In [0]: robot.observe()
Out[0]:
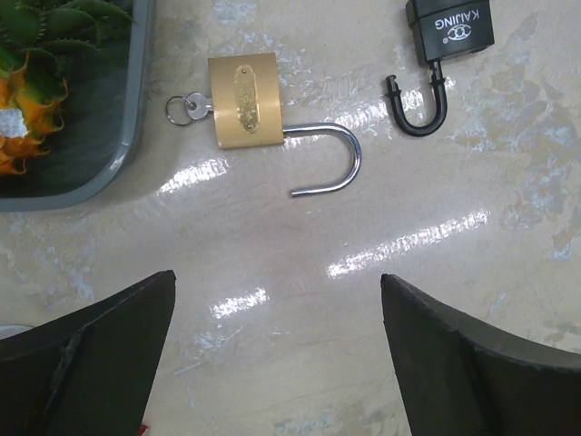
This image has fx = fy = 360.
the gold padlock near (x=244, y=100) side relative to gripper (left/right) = Left.
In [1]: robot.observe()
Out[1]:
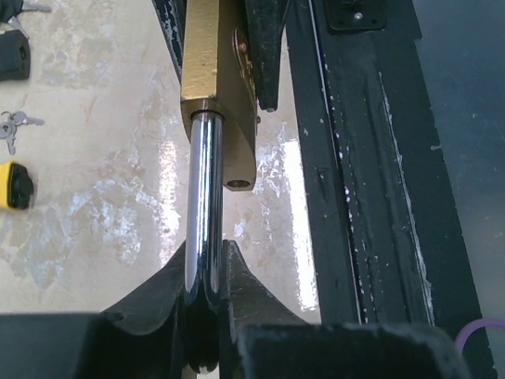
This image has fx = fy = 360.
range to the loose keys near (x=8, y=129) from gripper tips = 0.359 m.
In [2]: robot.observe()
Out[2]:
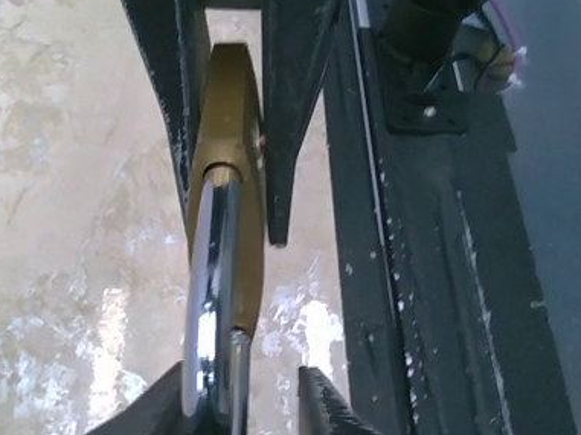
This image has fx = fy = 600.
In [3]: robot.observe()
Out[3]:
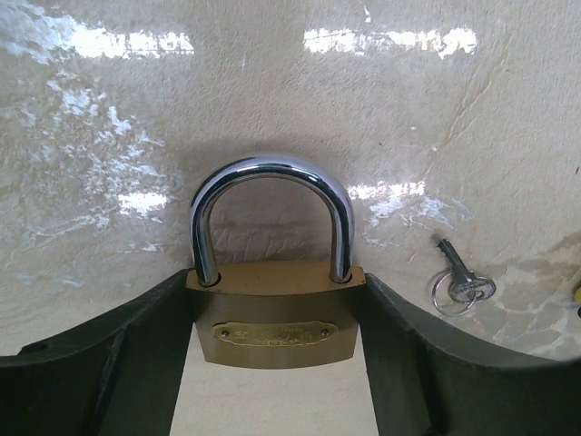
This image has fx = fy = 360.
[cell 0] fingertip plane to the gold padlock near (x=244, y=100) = 0.159 m.
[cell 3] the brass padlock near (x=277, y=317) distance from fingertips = 0.023 m.
